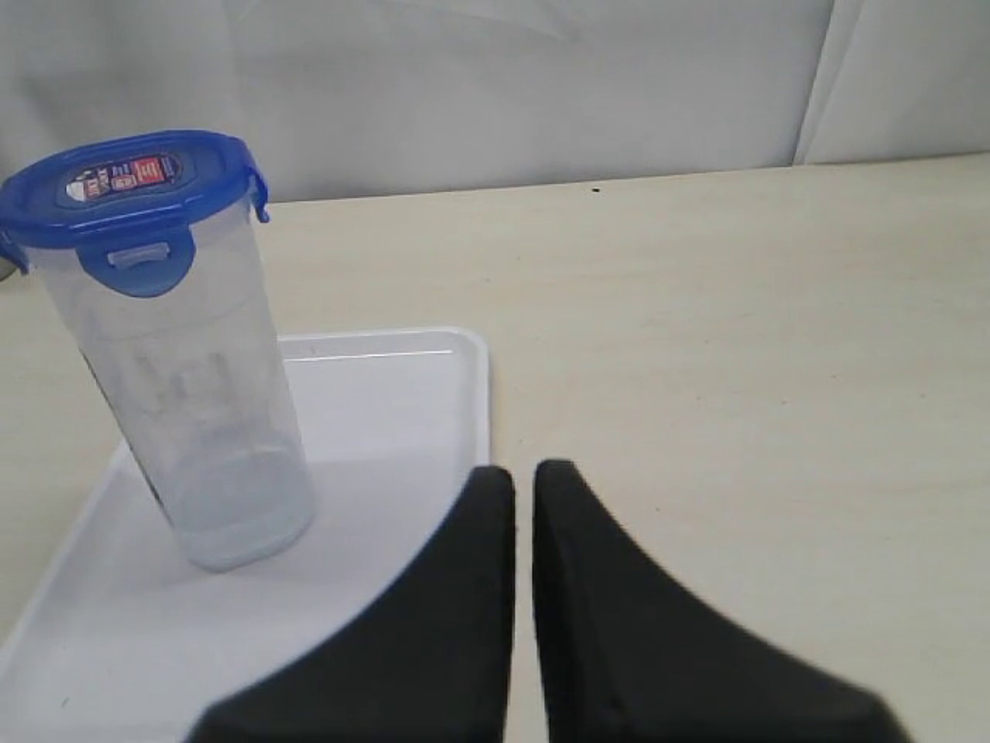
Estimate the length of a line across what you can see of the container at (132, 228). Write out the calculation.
Actual size ≈ 17.8 cm
Edge pixels: (121, 140), (184, 553)
Size in the image = √((184 - 121)² + (553 - 140)²) = 418 px
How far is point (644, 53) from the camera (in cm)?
62.8
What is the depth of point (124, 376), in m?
0.27
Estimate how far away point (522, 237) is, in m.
0.60
